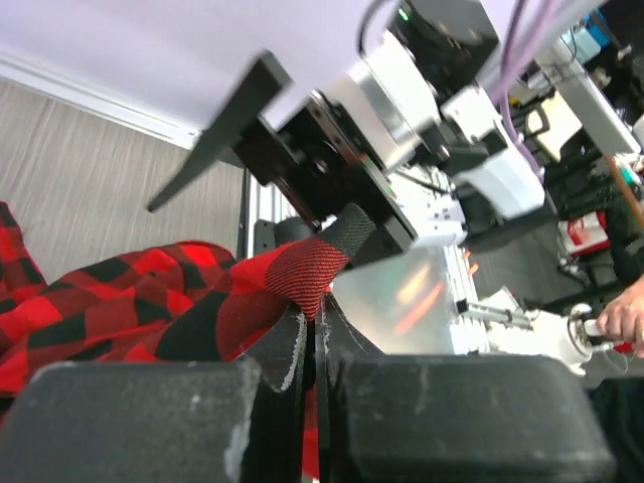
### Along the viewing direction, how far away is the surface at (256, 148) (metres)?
Looks like 0.274 m.

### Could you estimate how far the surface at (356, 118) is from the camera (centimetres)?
Somewhere near 22.4 cm.

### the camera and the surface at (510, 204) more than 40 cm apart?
Yes.

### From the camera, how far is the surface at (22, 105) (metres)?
Estimated at 0.531 m.

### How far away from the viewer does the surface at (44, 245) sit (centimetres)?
47.1 cm from the camera.

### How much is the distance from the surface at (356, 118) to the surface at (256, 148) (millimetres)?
The distance is about 83 mm.

